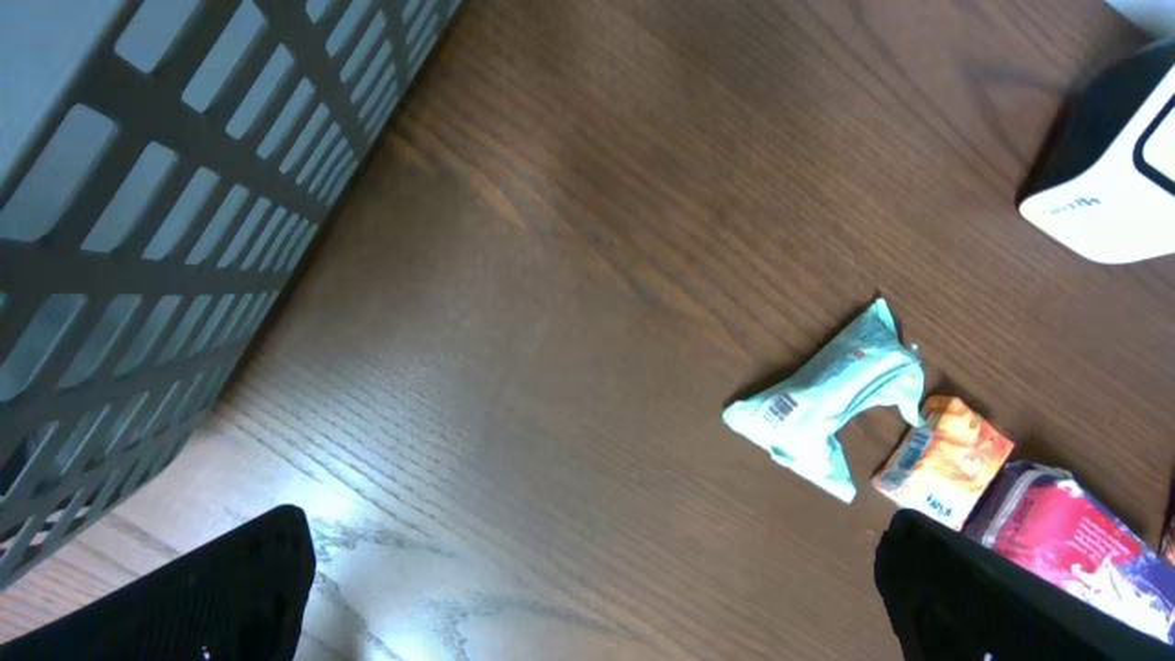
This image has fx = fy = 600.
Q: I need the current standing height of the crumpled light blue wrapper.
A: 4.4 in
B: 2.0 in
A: B: 2.0 in
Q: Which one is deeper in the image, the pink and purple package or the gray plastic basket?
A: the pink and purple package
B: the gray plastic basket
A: A: the pink and purple package
